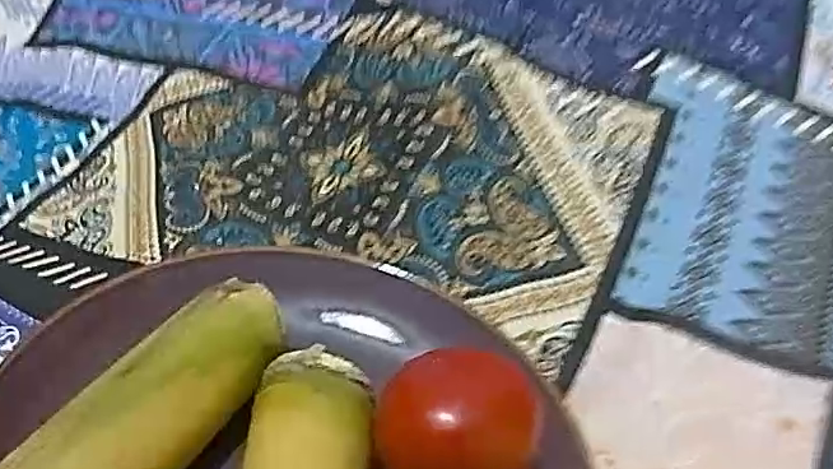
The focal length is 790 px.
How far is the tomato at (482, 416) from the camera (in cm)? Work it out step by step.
True size ≈ 4.8 cm
Edges: (373, 427), (543, 411)
Size in pixels = √((543 − 373)² + (427 − 411)²) = 171 px
Distance from the camera = focal length × true size / size in pixels = 790 × 4.8 / 171 = 22.2 cm
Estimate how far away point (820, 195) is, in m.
0.273
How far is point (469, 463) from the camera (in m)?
0.204
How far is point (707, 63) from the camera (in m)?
0.315
